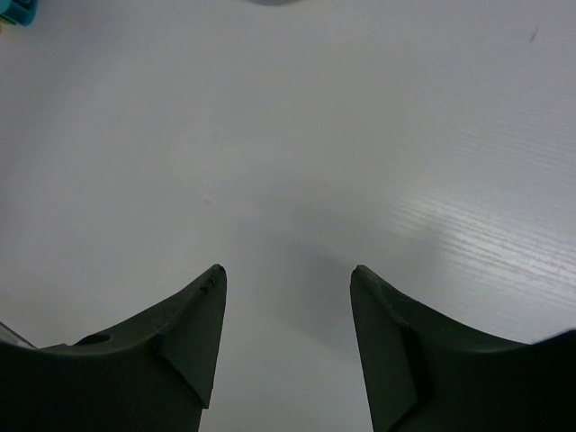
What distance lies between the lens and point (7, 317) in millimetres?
475

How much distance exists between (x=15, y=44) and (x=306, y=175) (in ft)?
1.598

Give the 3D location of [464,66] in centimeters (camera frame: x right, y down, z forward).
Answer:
(14.2, -12.5, 28.8)

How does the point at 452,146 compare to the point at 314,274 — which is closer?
the point at 452,146

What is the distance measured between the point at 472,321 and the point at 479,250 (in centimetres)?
5.6

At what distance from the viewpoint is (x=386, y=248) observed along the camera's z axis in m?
0.304

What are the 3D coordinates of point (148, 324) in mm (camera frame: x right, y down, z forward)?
(-34, 25, 84)

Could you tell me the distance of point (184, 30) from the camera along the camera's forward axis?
1.292ft

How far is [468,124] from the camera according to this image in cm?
28.5

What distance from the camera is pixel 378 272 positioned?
30.6 centimetres

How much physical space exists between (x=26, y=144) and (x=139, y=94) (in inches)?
8.06

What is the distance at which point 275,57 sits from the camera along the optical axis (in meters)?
0.350

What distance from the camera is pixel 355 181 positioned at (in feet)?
1.038

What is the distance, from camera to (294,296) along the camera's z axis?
1.087ft

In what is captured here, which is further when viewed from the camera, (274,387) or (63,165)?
(63,165)

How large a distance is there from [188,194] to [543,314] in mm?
336

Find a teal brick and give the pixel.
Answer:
(18, 12)

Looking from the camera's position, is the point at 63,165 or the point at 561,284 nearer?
the point at 561,284
